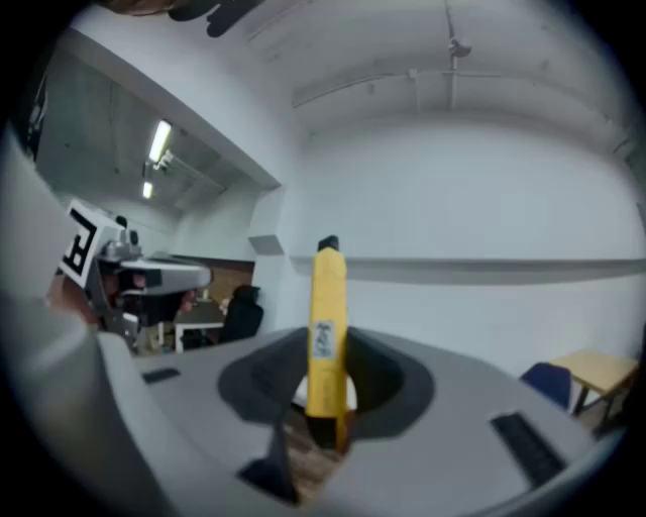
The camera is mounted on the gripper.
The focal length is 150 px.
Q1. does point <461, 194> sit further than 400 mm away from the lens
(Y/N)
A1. Y

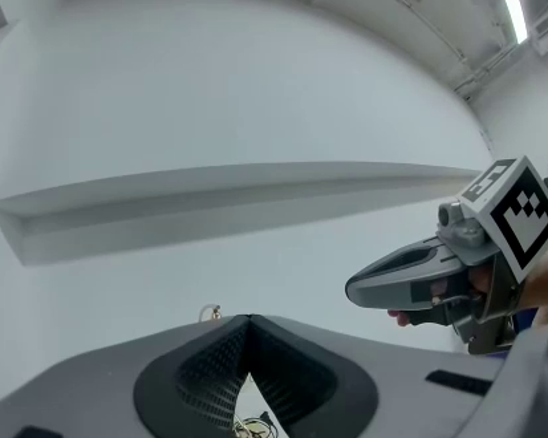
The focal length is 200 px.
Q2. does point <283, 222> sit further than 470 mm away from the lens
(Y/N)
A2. Y

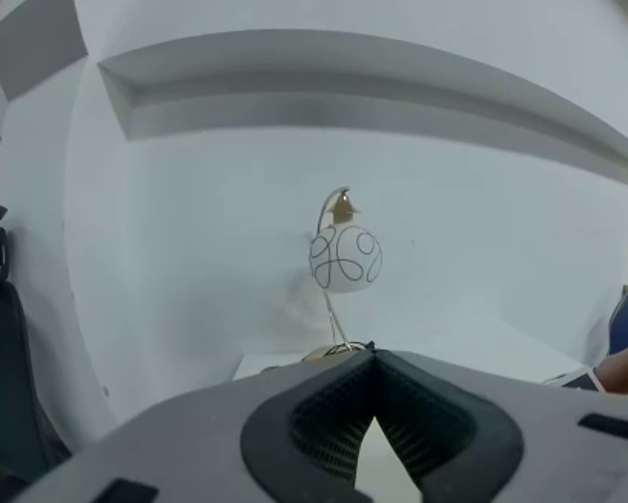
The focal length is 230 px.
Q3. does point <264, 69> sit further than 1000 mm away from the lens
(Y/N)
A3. N

